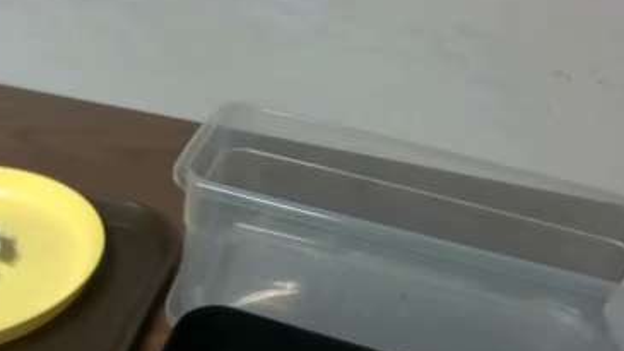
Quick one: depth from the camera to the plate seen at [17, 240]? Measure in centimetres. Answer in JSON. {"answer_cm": 35.9}
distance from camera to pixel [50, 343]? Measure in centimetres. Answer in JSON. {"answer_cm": 29.4}
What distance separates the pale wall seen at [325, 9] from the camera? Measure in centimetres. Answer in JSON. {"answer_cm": 56.1}
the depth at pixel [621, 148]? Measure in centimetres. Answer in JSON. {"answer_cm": 62.9}
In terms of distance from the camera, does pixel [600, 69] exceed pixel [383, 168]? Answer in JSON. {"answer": true}
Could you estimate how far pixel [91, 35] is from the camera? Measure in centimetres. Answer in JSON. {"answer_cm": 56.8}
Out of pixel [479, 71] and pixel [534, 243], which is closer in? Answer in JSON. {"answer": "pixel [534, 243]"}
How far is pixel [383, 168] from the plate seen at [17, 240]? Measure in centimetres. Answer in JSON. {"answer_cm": 25.7}
